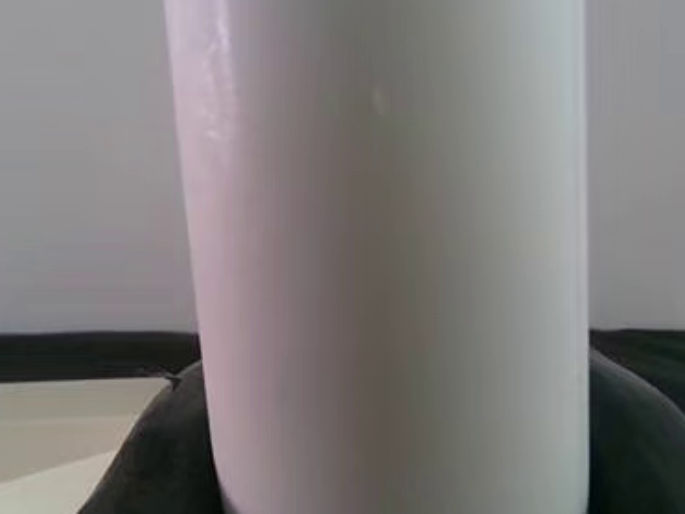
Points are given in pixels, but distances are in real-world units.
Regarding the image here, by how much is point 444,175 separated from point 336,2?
0.048 feet

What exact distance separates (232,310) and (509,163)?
2.4 centimetres

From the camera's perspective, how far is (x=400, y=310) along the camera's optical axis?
56 mm

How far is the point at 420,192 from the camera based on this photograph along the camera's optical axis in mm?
56

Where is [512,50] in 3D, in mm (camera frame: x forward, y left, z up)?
(57, -13, 15)

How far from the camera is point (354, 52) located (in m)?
0.055

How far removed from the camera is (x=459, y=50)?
0.056 meters

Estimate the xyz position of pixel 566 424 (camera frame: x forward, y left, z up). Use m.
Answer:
(0.060, -0.018, -0.014)

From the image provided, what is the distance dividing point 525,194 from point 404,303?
0.013m

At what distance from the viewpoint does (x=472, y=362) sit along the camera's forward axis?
5.6 centimetres

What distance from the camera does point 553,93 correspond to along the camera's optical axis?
0.194ft

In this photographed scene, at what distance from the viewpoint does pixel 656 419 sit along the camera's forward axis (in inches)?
2.63

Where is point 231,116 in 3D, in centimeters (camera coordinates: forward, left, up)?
(5.9, 0.9, 1.1)

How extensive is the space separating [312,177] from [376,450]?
21 millimetres

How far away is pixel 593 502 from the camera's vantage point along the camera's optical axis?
6.3 cm

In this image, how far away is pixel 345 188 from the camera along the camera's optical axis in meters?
0.056
